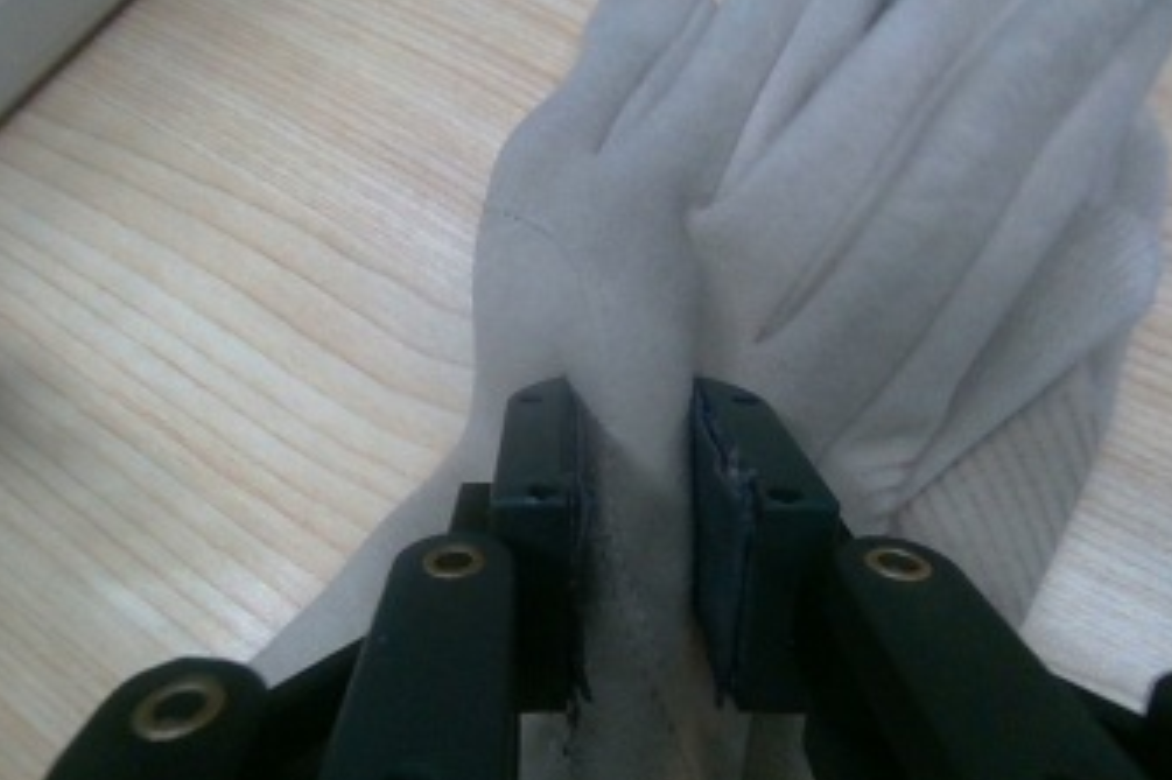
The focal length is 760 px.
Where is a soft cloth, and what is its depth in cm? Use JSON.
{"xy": [827, 190], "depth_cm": 13.0}
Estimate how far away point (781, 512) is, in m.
0.072
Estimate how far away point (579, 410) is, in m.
0.106
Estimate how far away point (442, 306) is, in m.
0.148
